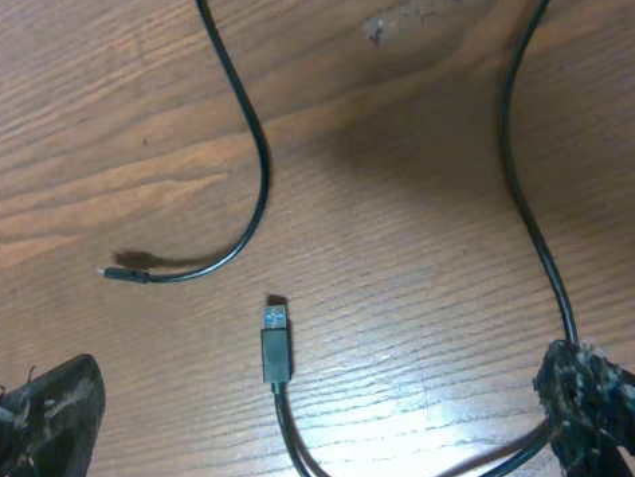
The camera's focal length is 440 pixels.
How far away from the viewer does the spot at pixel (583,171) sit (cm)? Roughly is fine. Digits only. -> 20
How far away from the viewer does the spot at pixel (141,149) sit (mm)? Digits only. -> 256
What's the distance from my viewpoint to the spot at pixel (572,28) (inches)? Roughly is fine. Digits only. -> 8
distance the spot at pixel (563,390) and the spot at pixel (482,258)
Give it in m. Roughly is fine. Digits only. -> 0.13
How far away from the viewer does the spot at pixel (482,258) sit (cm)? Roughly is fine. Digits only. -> 21
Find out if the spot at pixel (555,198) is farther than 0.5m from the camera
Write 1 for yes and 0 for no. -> 0
